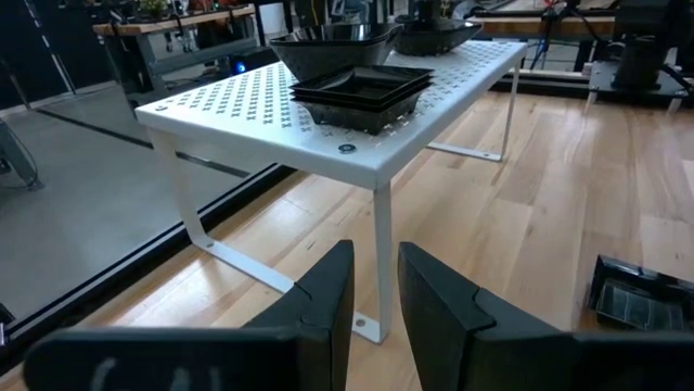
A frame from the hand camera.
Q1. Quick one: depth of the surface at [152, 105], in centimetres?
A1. Around 27.3 centimetres.

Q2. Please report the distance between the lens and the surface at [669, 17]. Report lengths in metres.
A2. It's 0.502 metres away.

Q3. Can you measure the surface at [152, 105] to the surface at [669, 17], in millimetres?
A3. Best guess: 684 millimetres.

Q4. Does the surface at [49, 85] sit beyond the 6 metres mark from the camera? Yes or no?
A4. no

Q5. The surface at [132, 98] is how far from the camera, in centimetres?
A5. It's roughly 336.0 centimetres from the lens.

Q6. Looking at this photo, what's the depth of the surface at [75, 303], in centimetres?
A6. Somewhere near 27.7 centimetres.

